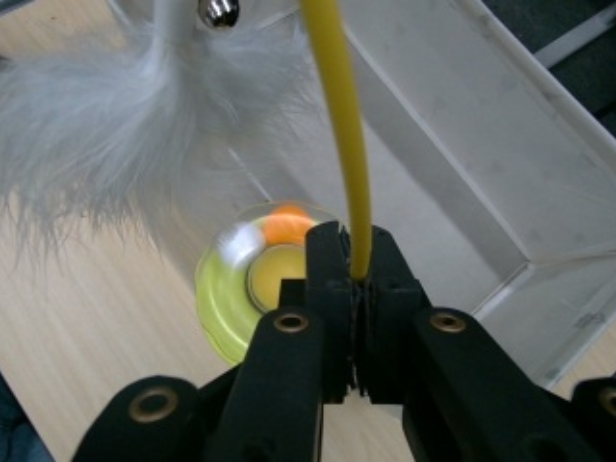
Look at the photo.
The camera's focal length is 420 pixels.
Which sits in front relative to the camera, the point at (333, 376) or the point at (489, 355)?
The point at (489, 355)
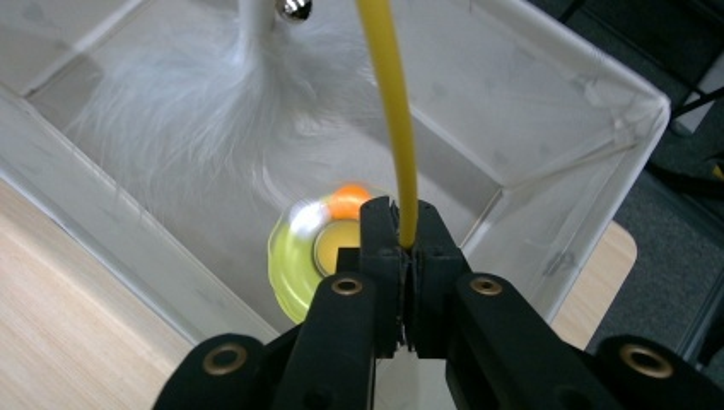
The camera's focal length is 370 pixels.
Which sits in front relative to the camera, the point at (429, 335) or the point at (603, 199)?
The point at (429, 335)
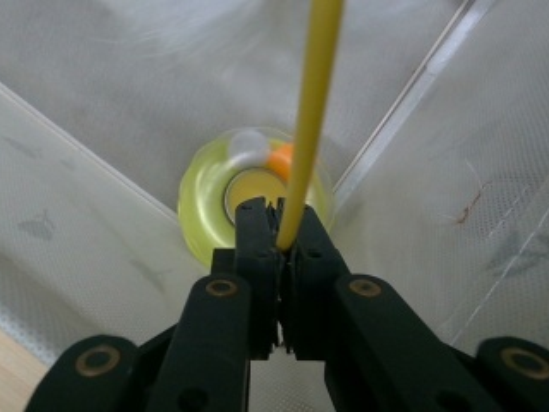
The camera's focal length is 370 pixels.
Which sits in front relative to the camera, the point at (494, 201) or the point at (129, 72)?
The point at (494, 201)
